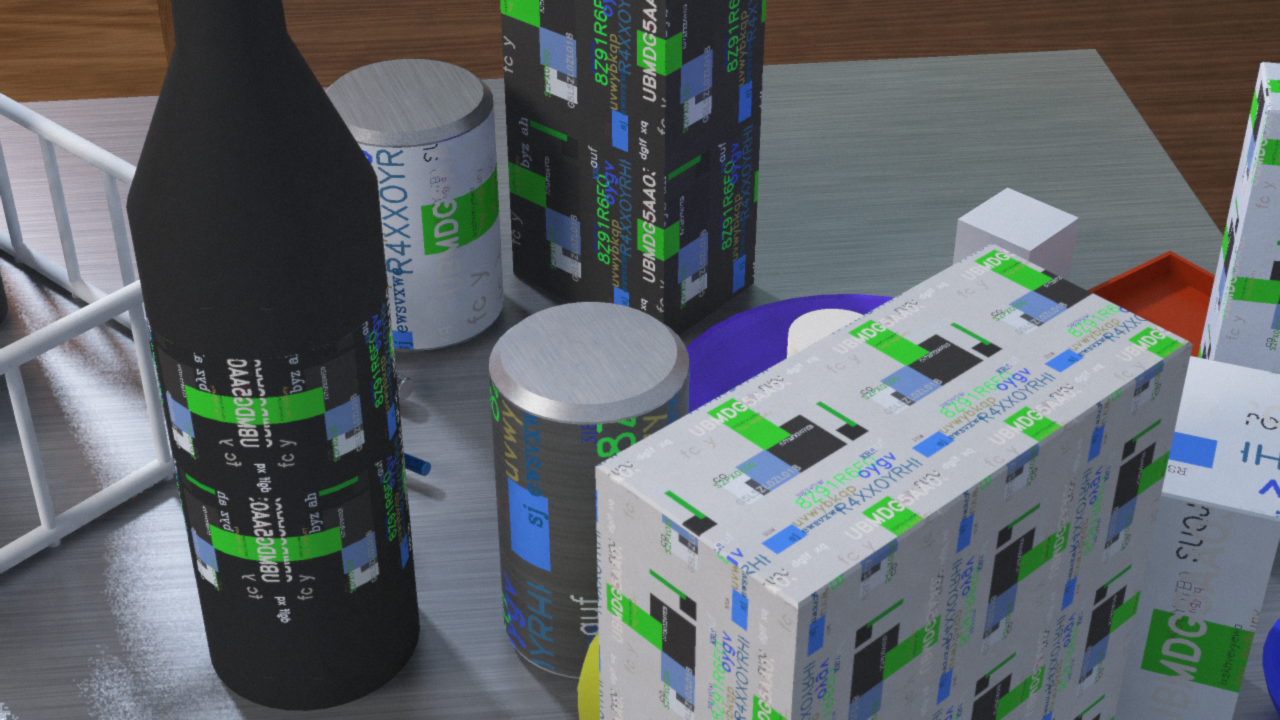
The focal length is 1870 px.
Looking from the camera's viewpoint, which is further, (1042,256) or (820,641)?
(1042,256)

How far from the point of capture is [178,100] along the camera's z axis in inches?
21.10

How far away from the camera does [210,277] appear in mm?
545

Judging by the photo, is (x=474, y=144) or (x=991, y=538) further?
(x=474, y=144)

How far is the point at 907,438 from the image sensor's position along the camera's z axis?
1.450 ft

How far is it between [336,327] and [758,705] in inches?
8.14

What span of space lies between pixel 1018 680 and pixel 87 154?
47.5cm

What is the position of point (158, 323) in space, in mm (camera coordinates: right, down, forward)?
(-147, -11, 570)

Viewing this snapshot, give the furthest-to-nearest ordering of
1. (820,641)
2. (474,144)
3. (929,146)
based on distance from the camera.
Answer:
(929,146)
(474,144)
(820,641)

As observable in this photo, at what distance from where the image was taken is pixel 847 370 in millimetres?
464

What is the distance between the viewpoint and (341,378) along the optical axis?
578 millimetres

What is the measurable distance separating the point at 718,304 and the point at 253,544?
30.4 centimetres

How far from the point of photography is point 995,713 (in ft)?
1.613

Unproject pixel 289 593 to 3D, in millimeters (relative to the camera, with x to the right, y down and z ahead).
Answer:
(-116, 77, 617)

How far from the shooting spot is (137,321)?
70.6 centimetres

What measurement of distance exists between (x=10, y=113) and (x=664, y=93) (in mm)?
292

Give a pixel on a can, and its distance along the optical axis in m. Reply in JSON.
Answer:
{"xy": [431, 195], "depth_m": 0.774}

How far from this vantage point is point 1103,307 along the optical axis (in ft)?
1.597
